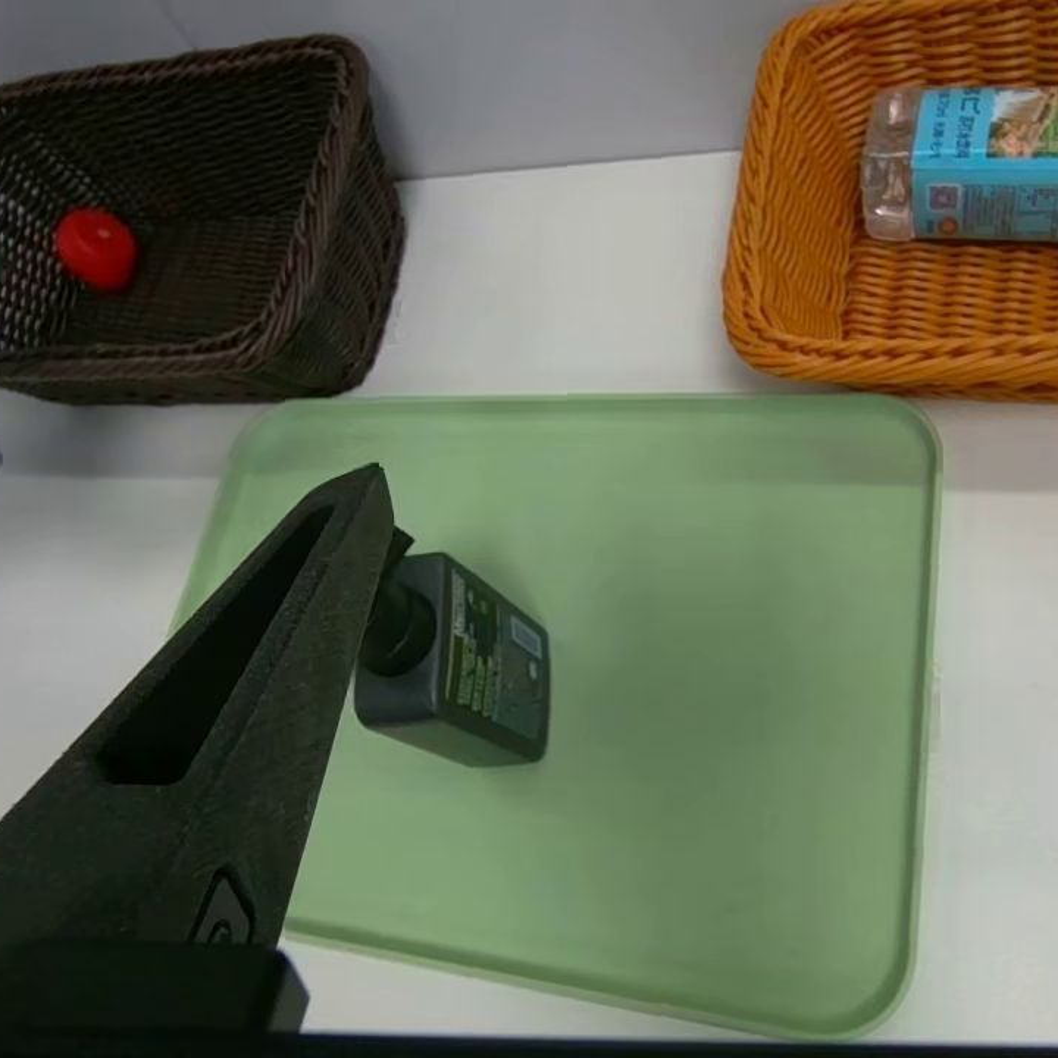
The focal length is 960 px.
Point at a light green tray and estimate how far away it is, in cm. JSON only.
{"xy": [664, 872], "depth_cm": 39.0}
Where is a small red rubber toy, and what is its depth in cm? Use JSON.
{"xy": [96, 247], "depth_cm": 58.6}
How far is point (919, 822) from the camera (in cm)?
36.7
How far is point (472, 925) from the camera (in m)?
0.403
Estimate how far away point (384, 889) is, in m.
0.420
